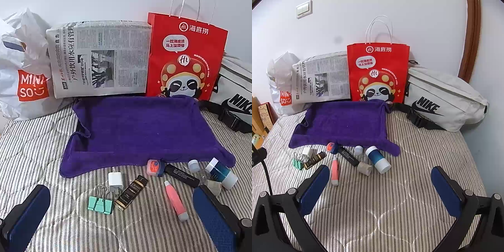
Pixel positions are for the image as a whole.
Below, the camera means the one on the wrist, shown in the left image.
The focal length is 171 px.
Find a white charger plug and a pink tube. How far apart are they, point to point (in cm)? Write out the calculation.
White charger plug: pixel (115, 179), depth ≈ 30.3 cm
Pink tube: pixel (175, 200), depth ≈ 28.8 cm
Offset in the image plane ≈ 11.7 cm
Depth offset = 30.3 - 28.8 = 1.5 cm
Distance = √(offset in the image plane² + depth offset²) = √(11.7² + 1.5²) = 11.8 cm
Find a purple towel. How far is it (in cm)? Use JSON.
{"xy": [141, 127], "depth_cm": 43.5}
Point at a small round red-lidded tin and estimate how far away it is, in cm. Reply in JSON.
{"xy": [155, 166], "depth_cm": 33.2}
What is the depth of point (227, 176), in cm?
29.8
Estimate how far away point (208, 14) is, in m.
0.397
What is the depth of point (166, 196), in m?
0.306
